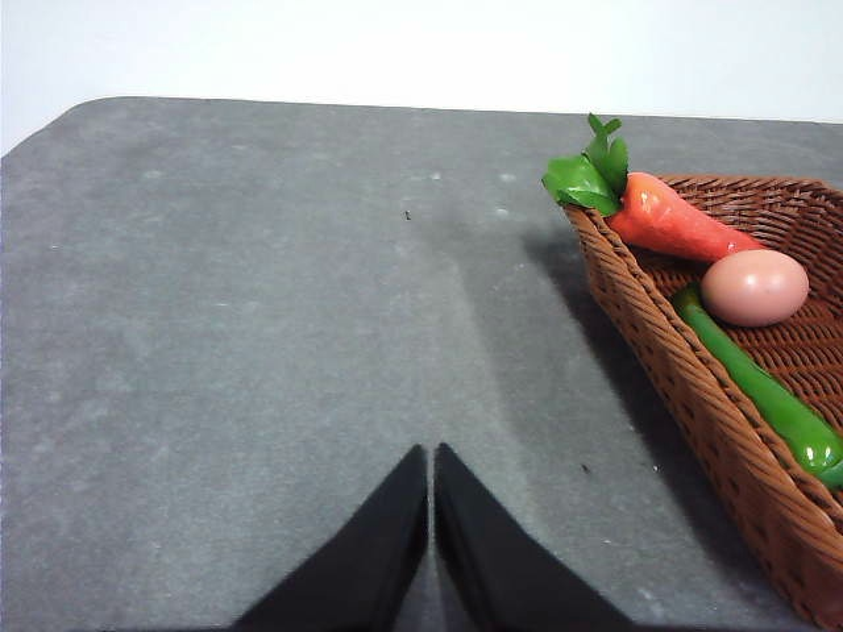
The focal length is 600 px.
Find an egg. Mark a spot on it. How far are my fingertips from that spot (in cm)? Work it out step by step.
Where the fingertips would meet: at (436, 460), depth ≈ 12.3 cm
Egg: at (754, 289), depth ≈ 33.3 cm
Ahead = object depth − fingertip depth = 33.3 − 12.3 = 21.0 cm
Right of the fingertips ≈ 17.8 cm
Down from the fingertips ≈ -4.5 cm
Distance = √(ahead² + right² + down²) = √(21.0² + 17.8² + (-4.5)²) = 27.9 cm
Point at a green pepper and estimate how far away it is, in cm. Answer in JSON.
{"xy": [812, 440], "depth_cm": 23.3}
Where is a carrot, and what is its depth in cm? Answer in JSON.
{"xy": [642, 210], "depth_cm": 36.3}
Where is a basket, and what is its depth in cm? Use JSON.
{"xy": [788, 519], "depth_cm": 18.0}
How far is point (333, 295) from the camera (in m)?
0.383
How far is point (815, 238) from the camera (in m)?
0.406
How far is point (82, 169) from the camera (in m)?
0.517
